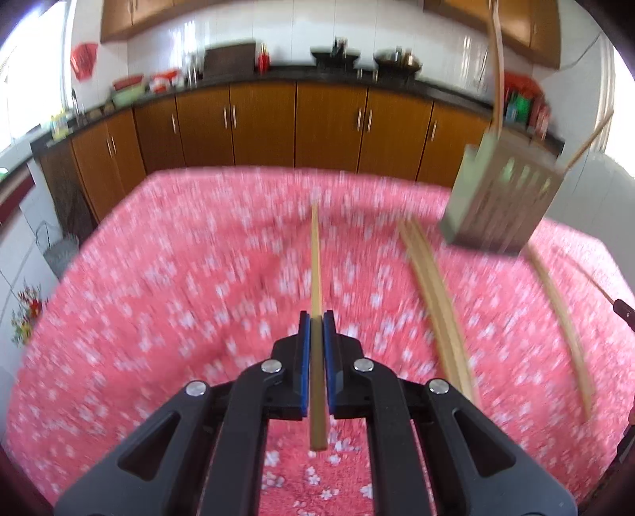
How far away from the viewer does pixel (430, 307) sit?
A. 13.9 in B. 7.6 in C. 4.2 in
B
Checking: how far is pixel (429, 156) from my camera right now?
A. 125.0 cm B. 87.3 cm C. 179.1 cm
A
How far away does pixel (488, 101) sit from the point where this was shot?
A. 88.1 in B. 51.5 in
B
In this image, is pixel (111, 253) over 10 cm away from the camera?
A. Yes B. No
A
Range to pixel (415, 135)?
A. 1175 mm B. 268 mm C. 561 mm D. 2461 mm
A
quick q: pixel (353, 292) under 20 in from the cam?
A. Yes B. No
A
